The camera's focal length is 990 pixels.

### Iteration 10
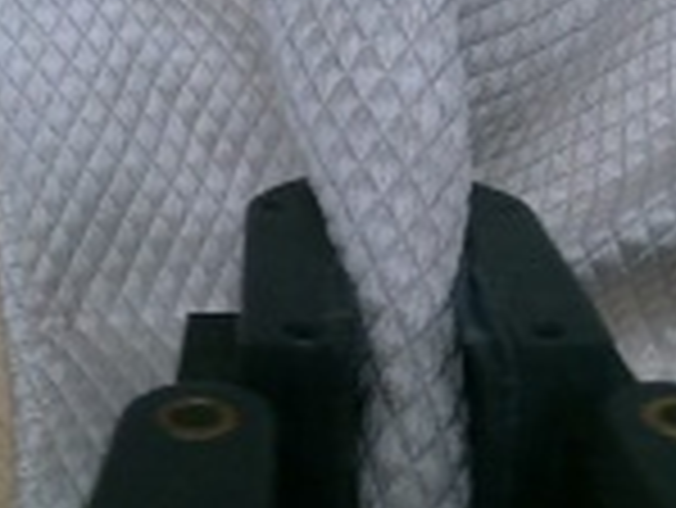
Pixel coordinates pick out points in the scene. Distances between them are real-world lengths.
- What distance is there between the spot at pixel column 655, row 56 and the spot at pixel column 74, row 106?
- 5.9 cm
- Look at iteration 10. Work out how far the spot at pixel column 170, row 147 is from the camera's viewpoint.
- 9.9 cm
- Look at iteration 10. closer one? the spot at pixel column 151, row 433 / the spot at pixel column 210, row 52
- the spot at pixel column 151, row 433

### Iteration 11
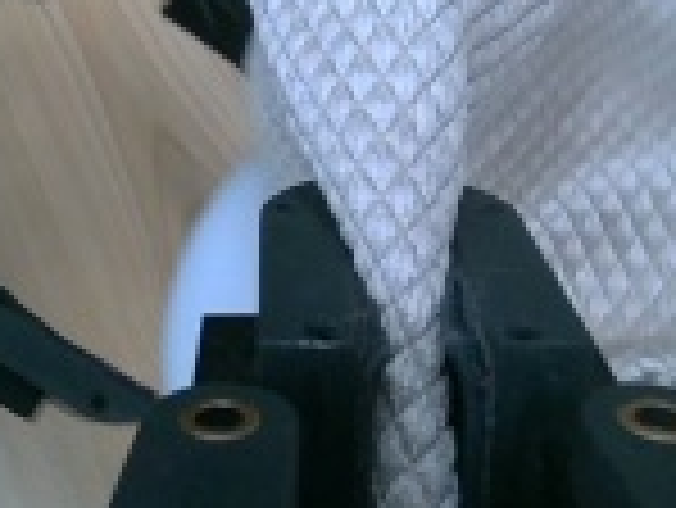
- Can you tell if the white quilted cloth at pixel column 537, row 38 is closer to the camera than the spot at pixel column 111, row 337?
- yes

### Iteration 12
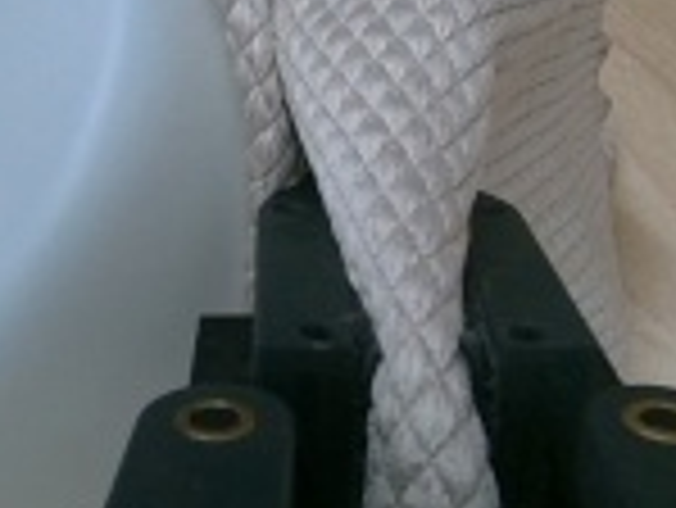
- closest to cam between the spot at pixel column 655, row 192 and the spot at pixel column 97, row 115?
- the spot at pixel column 97, row 115
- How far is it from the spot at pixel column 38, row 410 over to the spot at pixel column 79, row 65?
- 3.1 cm
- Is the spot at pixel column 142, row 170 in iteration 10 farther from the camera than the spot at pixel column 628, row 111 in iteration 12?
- no

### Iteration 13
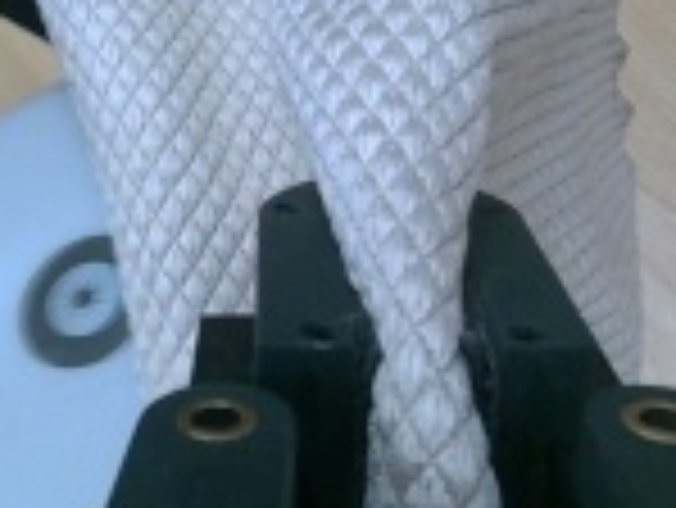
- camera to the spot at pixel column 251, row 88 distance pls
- 10.1 cm
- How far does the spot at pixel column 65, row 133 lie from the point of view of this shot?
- 14.4 cm
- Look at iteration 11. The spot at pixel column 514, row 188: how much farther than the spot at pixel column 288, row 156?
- 2.0 cm
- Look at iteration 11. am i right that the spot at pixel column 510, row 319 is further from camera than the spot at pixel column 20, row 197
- no

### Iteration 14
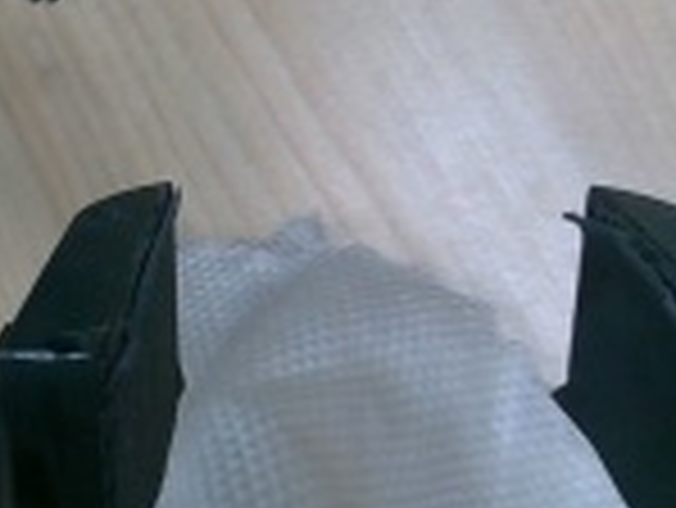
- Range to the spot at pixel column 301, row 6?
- 27.1 cm
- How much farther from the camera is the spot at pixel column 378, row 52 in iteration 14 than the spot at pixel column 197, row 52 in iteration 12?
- 18.1 cm

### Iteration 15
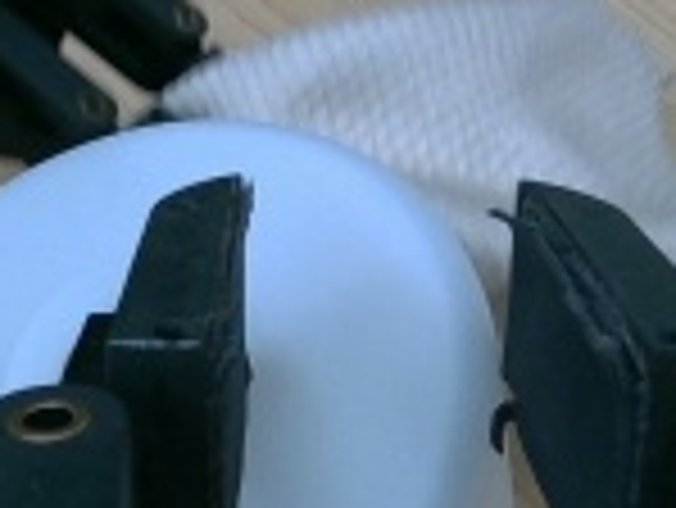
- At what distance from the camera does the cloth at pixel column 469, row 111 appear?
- 17.7 cm
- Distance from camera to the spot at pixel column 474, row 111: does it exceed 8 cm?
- yes
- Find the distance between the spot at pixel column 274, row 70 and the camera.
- 17.6 cm
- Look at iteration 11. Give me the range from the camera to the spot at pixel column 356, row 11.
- 9.3 cm
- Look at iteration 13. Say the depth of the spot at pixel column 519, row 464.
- 7.8 cm
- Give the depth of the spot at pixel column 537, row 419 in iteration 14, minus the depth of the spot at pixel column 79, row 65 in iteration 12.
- 13.5 cm
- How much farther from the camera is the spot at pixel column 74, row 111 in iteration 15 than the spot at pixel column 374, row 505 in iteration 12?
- 9.2 cm
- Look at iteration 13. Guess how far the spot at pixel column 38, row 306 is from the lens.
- 13.2 cm
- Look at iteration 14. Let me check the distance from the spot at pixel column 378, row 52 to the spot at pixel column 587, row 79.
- 5.4 cm
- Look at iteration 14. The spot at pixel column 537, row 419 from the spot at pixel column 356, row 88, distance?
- 9.7 cm
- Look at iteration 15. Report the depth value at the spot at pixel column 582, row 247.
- 8.9 cm
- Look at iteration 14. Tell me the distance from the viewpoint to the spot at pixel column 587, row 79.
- 24.8 cm
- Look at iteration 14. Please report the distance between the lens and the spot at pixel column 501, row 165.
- 24.4 cm
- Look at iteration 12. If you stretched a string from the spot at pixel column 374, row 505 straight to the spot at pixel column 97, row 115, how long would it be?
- 4.0 cm
